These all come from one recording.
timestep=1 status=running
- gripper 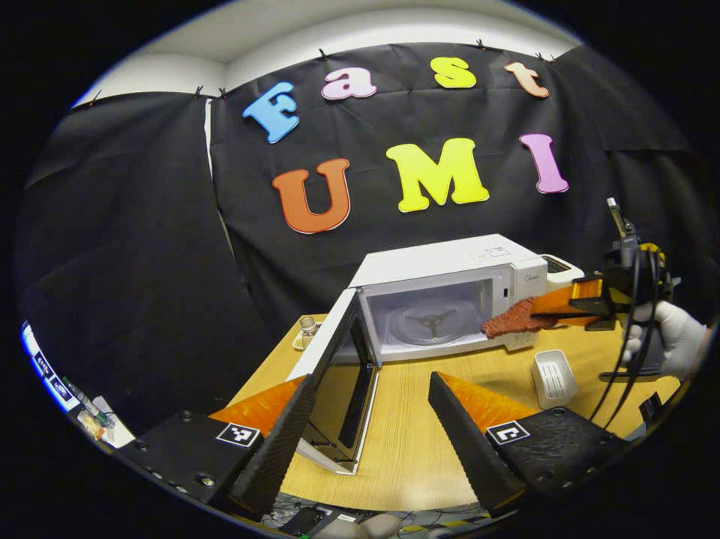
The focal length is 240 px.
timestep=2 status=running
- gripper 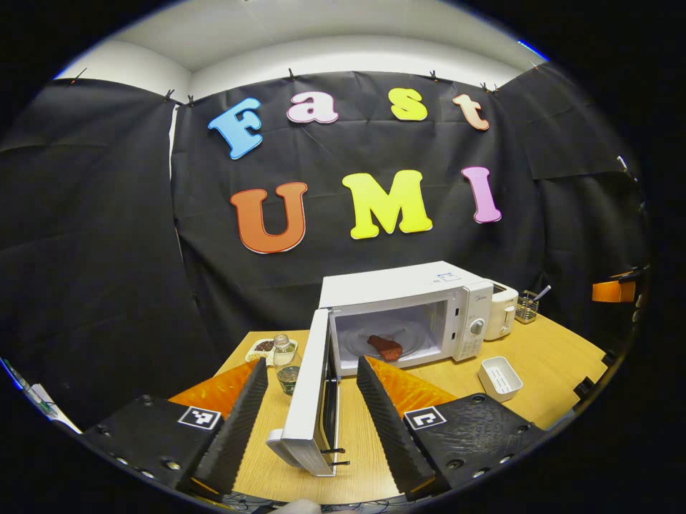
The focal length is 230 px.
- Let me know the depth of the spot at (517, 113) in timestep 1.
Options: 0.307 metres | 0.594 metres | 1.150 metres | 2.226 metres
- 0.594 metres
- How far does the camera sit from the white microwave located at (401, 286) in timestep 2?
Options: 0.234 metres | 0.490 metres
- 0.490 metres
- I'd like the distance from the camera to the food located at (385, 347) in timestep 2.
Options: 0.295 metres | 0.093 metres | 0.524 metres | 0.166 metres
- 0.524 metres
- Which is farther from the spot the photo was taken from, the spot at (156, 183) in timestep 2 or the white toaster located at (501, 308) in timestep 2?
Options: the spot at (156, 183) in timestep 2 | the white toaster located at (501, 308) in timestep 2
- the spot at (156, 183) in timestep 2
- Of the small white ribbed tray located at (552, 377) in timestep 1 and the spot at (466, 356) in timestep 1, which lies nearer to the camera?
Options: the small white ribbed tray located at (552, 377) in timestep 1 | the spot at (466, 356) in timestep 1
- the small white ribbed tray located at (552, 377) in timestep 1
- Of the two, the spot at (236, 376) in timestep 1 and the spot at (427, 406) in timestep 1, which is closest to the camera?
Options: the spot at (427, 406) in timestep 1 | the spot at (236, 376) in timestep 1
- the spot at (427, 406) in timestep 1
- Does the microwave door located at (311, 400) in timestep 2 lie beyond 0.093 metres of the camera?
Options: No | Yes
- Yes
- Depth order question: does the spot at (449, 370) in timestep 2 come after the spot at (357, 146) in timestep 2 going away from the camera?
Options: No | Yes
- No
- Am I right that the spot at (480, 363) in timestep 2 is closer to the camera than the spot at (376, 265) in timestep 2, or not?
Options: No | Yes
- Yes
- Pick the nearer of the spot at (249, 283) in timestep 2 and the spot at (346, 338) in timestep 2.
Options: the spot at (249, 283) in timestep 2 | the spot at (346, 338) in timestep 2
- the spot at (346, 338) in timestep 2
